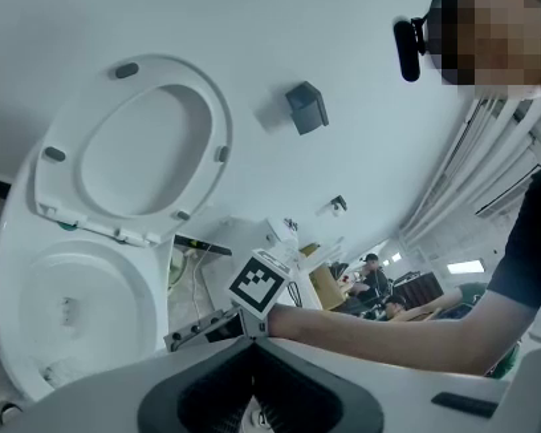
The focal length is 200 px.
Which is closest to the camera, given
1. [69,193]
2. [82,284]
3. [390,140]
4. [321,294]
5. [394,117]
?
[69,193]

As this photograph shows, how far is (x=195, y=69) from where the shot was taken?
1.047ft

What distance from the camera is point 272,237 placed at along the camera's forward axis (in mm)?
1134

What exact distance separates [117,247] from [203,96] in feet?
1.36

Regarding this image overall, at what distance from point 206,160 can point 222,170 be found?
0.05 m

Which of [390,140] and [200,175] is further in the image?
[390,140]

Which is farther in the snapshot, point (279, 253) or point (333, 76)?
point (279, 253)

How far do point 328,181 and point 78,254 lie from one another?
57.78 inches

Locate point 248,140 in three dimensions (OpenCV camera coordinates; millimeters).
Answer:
(-92, -338, 860)

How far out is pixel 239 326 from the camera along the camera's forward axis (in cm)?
22.7

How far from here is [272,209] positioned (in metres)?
1.44

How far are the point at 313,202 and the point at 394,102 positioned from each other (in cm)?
90.5

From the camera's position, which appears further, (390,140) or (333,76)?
(390,140)

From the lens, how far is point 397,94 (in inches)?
39.71

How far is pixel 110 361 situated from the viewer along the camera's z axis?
314 mm

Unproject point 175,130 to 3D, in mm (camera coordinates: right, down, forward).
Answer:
(-201, -191, 392)

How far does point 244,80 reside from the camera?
0.64 meters

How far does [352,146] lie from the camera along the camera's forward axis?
1.25m

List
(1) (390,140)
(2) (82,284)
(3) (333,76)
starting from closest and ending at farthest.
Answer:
(2) (82,284) → (3) (333,76) → (1) (390,140)

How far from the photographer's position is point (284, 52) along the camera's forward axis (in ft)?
1.99

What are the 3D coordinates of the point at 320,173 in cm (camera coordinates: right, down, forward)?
(33.5, -29.1, 133.9)

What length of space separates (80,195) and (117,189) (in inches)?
3.23

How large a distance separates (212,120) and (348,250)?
13.383ft
